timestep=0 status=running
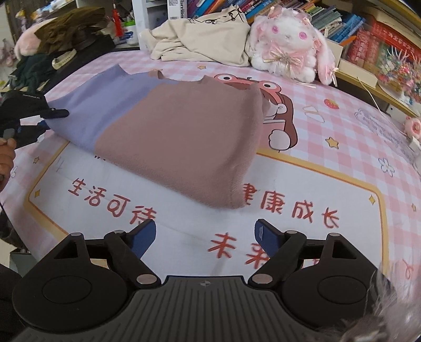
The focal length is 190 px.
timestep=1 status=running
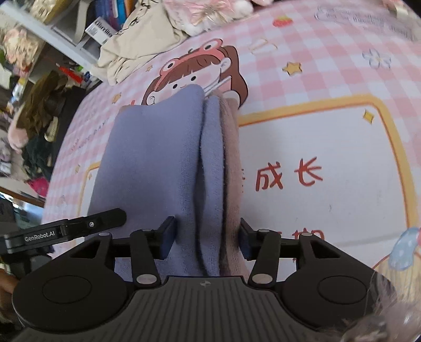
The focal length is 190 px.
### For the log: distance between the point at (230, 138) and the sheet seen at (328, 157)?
~9 cm

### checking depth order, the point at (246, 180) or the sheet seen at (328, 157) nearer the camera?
The sheet seen at (328, 157)

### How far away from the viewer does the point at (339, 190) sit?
~14 cm

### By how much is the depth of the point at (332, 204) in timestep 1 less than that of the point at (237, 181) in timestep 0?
7 cm

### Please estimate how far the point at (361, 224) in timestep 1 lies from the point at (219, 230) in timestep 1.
~12 cm

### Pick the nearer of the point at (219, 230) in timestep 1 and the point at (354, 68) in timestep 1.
The point at (219, 230) in timestep 1

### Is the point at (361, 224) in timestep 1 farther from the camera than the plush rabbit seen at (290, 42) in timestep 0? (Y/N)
N

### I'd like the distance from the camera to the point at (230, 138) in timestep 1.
~15 cm

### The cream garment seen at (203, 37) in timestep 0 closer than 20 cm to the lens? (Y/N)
N

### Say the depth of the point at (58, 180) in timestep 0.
~23 cm

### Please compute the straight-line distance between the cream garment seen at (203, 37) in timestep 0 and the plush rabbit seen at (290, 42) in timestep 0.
~23 cm

